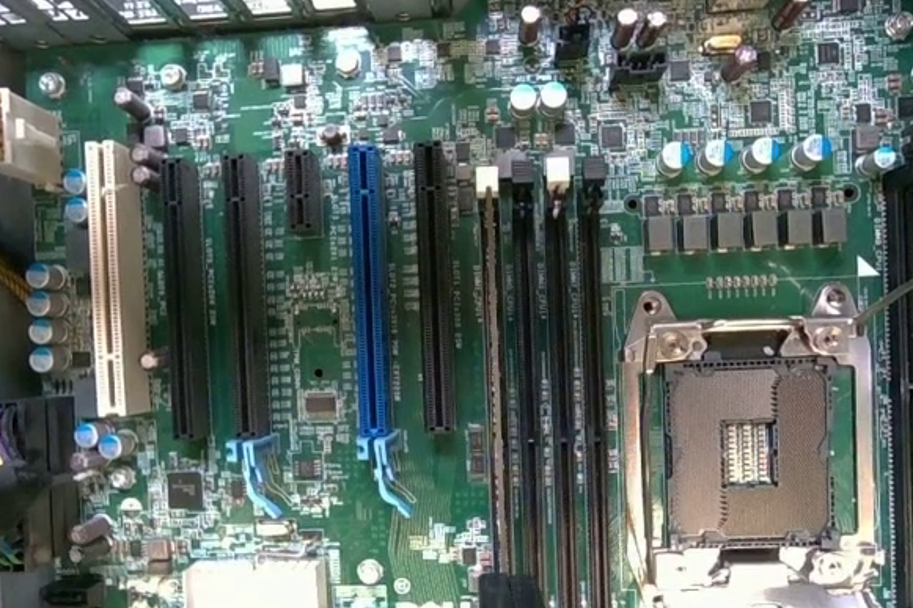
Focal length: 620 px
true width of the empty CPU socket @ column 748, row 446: 49 mm
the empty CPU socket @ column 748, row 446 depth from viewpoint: 194 mm
